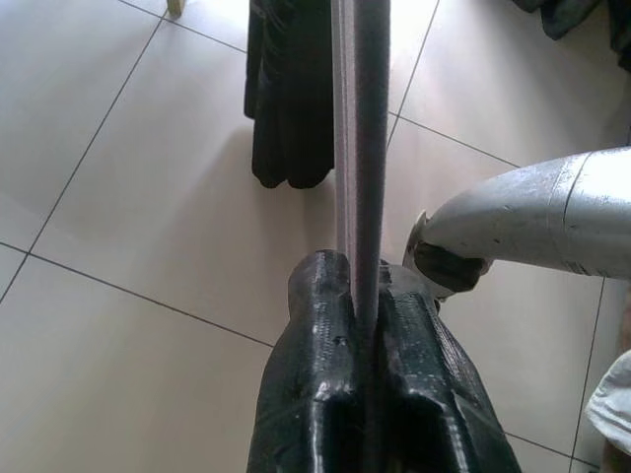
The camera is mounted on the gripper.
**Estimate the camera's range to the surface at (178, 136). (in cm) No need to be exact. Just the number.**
84

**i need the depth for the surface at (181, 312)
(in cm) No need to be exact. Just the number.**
78

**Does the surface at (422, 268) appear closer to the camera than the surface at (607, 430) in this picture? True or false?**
true

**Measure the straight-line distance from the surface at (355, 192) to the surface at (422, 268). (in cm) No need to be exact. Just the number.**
48

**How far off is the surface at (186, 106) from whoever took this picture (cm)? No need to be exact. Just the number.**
85

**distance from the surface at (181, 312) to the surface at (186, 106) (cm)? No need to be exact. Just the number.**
43

